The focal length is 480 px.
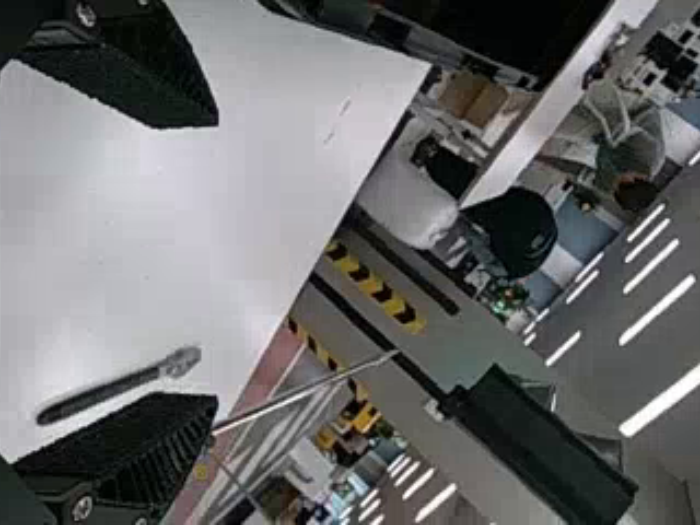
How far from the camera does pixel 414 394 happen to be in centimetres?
284.0

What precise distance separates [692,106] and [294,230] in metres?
13.15

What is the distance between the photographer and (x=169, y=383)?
64.6cm

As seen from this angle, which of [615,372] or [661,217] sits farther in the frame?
[661,217]

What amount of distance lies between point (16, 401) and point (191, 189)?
23.7 cm

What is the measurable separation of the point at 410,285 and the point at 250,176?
2.51 metres

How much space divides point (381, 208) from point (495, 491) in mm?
1756

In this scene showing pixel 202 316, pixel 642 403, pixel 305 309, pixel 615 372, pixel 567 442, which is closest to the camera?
pixel 202 316

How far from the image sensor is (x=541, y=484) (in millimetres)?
1737

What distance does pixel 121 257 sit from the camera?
1.310ft

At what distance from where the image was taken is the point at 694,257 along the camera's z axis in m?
6.09

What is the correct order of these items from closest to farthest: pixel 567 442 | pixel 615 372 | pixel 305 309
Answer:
pixel 567 442, pixel 305 309, pixel 615 372

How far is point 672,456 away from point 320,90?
3.94 meters

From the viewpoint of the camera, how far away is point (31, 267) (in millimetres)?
338

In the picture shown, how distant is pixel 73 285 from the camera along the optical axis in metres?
0.38

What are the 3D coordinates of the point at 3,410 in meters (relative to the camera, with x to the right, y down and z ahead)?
(-0.290, 0.124, 0.425)

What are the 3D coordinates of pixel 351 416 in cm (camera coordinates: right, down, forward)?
(5.1, 342.0, 1055.9)

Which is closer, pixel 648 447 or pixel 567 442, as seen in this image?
pixel 567 442

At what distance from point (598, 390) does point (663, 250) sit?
3.86 m

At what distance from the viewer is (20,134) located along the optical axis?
26.6 cm

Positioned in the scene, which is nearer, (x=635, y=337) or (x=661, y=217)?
(x=635, y=337)

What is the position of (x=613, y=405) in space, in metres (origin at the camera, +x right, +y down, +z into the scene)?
(2.780, 1.515, 4.747)

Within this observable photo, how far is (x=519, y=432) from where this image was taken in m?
1.82
